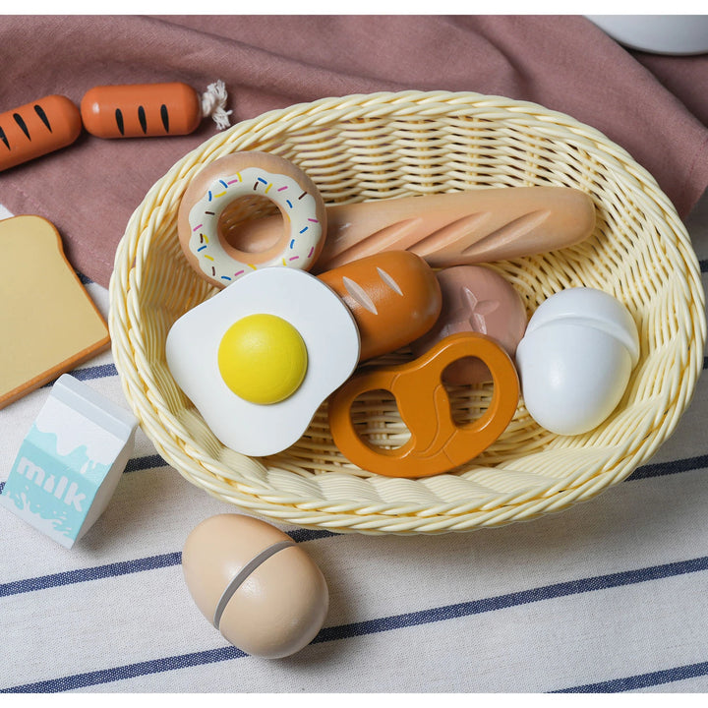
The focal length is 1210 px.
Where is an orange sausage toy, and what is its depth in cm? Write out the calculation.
Pixel: (149, 109)
Endpoints: (81, 113), (222, 105)
Size in the image = sqrt((222 - 81)**2 + (113 - 105)**2) = 141 px
Physical size ~ 5.8 cm
Depth = focal length * physical size / size in the image = 1210 * 5.8 / 141 = 49.8 cm
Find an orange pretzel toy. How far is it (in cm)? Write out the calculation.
Pixel: (428, 411)
Endpoints: (337, 446), (516, 374)
Size in the image = sqrt((516 - 337)**2 + (446 - 374)**2) = 193 px
Physical size ~ 7.0 cm
Depth = focal length * physical size / size in the image = 1210 * 7.0 / 193 = 43.9 cm
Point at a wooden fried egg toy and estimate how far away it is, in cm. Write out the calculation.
Pixel: (265, 356)
Endpoints: (200, 411), (335, 295)
Size in the image = sqrt((335 - 200)**2 + (411 - 295)**2) = 178 px
Physical size ~ 6.3 cm
Depth = focal length * physical size / size in the image = 1210 * 6.3 / 178 = 42.8 cm
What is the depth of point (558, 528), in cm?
46.6
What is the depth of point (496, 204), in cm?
44.6
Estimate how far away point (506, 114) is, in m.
0.441
